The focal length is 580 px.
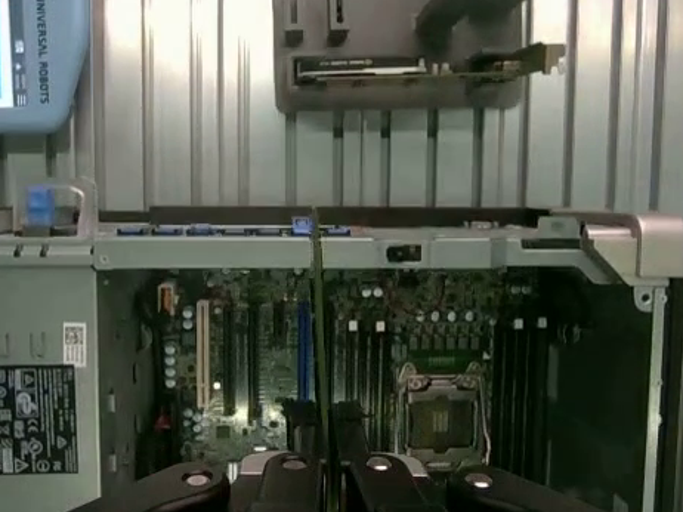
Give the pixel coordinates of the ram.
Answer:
(317,311)

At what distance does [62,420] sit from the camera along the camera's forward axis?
0.321m

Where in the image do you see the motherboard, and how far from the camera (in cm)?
(274,372), 47.9 cm

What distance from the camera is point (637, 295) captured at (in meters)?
0.353

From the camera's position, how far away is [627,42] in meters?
0.510

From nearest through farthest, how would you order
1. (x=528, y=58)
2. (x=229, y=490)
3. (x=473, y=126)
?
(x=229, y=490) < (x=528, y=58) < (x=473, y=126)

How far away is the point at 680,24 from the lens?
514 mm

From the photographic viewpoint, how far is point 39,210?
1.020 feet

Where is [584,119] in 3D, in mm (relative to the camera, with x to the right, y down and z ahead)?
(209, -118, 512)

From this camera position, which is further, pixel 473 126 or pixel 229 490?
pixel 473 126

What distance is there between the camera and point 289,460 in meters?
0.113

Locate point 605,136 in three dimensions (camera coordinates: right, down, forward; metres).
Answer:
(0.228, -0.103, 0.515)

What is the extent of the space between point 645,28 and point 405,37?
0.212 metres

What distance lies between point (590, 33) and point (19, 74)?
0.466m

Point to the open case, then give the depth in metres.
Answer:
(629, 244), 0.348 metres

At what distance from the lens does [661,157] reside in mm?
522

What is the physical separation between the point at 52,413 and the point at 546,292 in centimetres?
38.4

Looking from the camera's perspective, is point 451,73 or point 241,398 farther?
point 241,398

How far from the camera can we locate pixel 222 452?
0.481m

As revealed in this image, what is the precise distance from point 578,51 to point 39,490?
0.520 meters

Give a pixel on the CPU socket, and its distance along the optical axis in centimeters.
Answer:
[444,410], 49.6 centimeters
